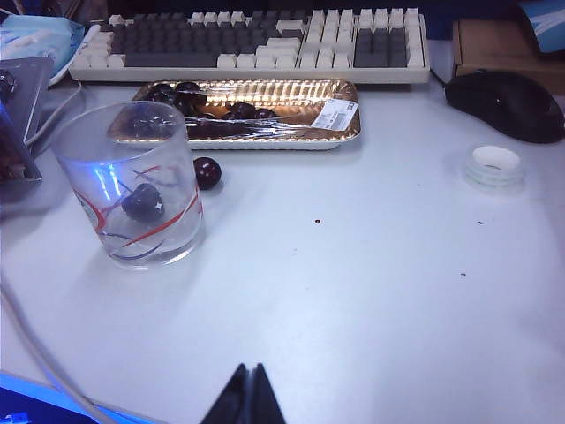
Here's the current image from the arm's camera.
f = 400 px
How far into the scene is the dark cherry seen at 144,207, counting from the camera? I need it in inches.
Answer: around 9.8 inches
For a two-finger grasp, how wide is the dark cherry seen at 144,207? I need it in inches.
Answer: around 0.9 inches
